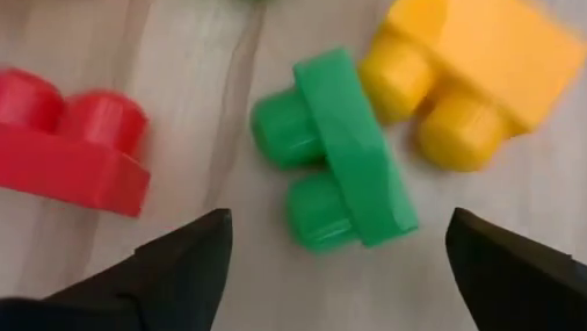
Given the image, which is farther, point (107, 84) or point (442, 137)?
point (107, 84)

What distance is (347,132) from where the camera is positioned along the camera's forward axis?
11.7cm

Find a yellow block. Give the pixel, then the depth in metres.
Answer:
(475, 52), 0.119 metres

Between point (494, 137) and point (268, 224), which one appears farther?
point (268, 224)

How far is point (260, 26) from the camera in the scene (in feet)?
0.499

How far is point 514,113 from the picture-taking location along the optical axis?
119 millimetres

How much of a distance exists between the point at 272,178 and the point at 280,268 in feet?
0.113

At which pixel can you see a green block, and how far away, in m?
(335, 166), 0.117 m

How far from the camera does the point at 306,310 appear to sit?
0.143 m

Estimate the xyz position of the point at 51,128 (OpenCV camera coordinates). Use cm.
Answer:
(-8.2, -1.3, 13.0)

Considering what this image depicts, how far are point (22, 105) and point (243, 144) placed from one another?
73 mm

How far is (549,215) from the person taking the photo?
0.145 m

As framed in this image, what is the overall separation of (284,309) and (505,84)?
0.363ft

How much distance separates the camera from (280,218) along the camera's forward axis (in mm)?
145

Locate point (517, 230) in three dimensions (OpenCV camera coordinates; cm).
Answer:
(8.9, 2.6, 14.5)

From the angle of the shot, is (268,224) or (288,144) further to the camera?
(268,224)

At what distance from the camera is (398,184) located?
116mm

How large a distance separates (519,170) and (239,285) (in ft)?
0.390

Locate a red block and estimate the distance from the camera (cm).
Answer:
(45, 145), 11.6 cm

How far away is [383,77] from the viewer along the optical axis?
0.402 feet
